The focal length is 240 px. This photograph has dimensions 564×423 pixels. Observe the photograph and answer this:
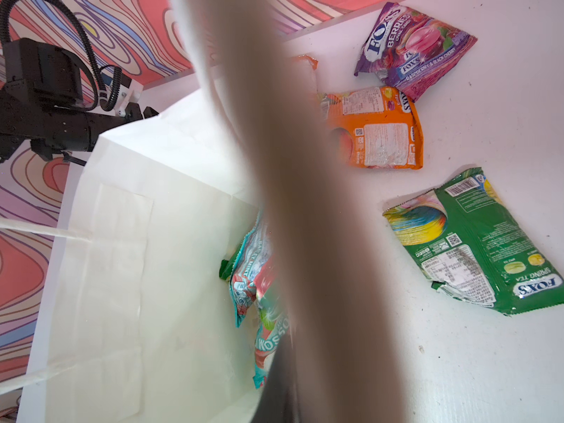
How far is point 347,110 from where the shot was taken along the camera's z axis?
356 mm

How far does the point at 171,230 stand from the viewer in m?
0.246

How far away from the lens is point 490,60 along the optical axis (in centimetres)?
33.3

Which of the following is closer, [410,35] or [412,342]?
[412,342]

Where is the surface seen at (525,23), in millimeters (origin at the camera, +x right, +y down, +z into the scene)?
(349, -253, 327)

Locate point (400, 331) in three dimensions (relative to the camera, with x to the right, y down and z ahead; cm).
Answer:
(15.4, 14.5, 30.2)

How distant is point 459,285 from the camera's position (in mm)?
258

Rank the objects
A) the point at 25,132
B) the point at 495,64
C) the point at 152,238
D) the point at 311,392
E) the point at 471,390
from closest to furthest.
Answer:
1. the point at 311,392
2. the point at 152,238
3. the point at 471,390
4. the point at 25,132
5. the point at 495,64

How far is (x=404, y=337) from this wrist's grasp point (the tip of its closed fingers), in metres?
0.276

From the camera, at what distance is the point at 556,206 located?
0.272 meters

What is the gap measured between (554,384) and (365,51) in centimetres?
46.6

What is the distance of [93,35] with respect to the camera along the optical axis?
52.6cm

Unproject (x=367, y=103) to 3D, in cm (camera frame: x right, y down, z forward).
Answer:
(12.9, -15.2, 35.1)

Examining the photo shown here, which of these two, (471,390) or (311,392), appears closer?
(311,392)

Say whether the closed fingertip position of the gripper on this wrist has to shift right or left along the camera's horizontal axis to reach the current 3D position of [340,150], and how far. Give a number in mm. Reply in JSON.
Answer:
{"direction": "right", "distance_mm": 83}

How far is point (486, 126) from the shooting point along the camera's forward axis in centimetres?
31.6

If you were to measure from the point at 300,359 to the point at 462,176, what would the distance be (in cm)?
34.0

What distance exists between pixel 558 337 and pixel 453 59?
0.347 metres

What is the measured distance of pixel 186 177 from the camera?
241 mm

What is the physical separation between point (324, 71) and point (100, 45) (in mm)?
513

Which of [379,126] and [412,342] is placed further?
[379,126]

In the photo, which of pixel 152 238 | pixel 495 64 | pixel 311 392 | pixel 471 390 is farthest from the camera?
pixel 495 64

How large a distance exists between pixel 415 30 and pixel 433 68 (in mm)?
63

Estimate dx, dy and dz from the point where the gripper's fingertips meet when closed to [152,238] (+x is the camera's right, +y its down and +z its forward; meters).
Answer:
(-0.126, -0.026, 0.137)

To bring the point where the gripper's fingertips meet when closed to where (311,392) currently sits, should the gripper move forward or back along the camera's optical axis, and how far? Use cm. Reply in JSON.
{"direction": "back", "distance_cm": 3.1}

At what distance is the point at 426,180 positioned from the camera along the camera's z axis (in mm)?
329

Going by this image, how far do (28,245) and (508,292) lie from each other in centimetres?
95.5
